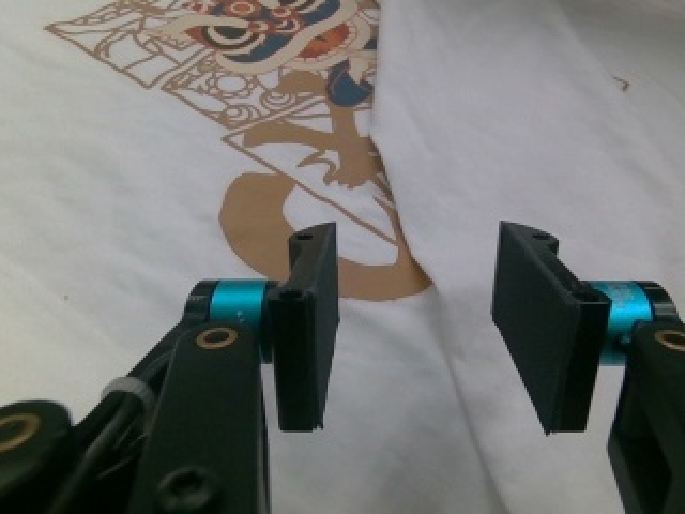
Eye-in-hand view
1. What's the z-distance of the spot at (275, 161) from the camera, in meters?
That's 0.184m.
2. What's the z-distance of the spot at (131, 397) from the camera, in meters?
That's 0.069m.
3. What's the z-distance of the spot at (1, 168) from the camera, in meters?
That's 0.175m.
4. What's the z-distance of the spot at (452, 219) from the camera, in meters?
That's 0.170m.
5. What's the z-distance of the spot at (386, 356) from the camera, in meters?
That's 0.137m.
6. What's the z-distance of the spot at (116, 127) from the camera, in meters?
That's 0.191m.
